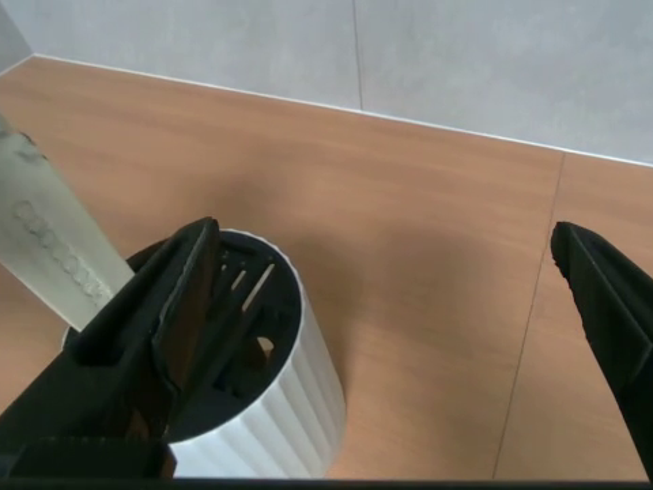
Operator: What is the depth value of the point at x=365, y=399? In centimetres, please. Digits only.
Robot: 44.3
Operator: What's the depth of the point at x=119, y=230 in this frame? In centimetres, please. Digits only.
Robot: 65.6
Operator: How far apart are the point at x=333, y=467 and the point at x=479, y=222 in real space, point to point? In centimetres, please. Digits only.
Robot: 34.2
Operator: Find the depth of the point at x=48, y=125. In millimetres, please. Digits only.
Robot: 889
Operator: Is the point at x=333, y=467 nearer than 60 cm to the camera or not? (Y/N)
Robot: Y
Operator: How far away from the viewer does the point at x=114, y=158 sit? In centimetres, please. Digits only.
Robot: 78.3
